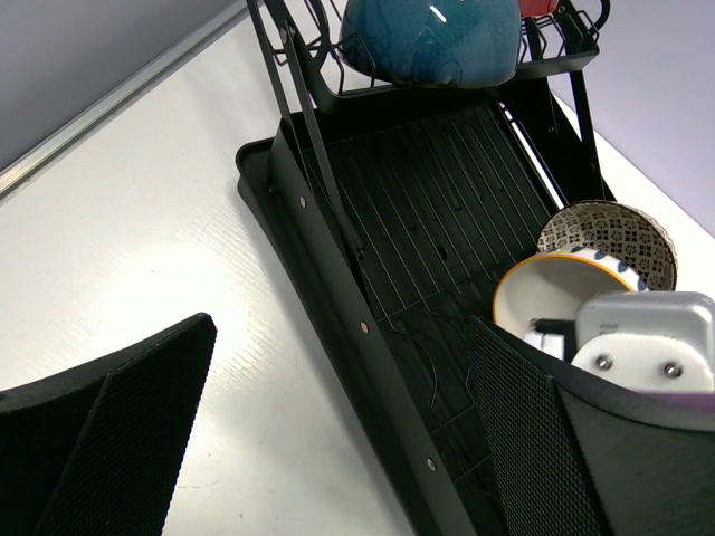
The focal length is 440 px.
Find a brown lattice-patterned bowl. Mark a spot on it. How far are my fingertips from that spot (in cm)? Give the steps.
Where the fingertips would meet: pixel (338, 322), depth: about 14.9 cm
Brown lattice-patterned bowl: pixel (611, 228), depth: about 36.5 cm
Ahead = object depth - fingertip depth = 36.5 - 14.9 = 21.6 cm
Right of the fingertips: about 22.1 cm
Down from the fingertips: about -5.3 cm
Total distance = sqrt(ahead^2 + right^2 + down^2) = sqrt(21.6^2 + 22.1^2 + (-5.3)^2) = 31.4 cm
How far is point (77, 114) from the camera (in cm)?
37.4
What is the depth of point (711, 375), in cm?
13.4
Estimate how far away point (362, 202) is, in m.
0.390
